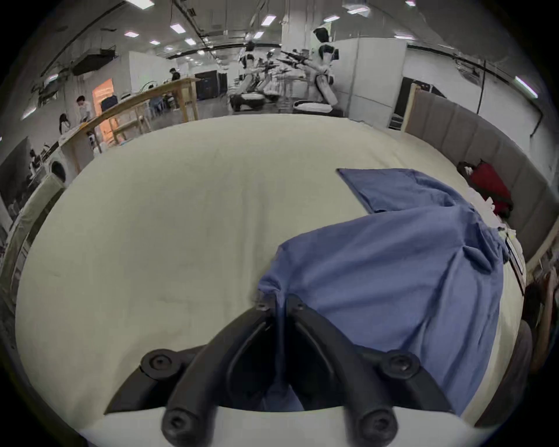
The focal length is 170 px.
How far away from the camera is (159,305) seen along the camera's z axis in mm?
119

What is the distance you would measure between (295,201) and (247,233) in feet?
0.266

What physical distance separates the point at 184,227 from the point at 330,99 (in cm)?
254.0

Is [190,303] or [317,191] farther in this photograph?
[317,191]

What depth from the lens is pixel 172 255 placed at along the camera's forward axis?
0.157 meters

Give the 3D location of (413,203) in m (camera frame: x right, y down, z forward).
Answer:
(0.246, -0.038, 0.238)

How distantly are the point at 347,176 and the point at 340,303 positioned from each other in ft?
0.716

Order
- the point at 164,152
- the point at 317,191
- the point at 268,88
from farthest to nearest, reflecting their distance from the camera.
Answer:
the point at 268,88 → the point at 164,152 → the point at 317,191

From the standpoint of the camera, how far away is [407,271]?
163 mm

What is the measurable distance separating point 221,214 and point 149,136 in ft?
2.464

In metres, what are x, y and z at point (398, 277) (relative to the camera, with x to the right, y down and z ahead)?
(0.142, 0.064, 0.158)

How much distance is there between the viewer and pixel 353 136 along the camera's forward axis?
0.485m

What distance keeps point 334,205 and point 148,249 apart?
0.250 metres

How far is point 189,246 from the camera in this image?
0.547 feet

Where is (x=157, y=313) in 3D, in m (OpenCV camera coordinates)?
(-0.115, 0.084, 0.113)

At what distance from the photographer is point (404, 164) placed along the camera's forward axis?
371 millimetres

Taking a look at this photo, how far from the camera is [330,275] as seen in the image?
0.158m

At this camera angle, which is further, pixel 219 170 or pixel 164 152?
pixel 164 152

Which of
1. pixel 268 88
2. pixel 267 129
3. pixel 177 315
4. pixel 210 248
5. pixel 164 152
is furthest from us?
pixel 268 88

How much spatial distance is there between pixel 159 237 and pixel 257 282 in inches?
5.39

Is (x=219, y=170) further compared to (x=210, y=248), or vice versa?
(x=219, y=170)

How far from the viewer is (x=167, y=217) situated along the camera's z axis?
195 millimetres

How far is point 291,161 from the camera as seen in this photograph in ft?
0.997
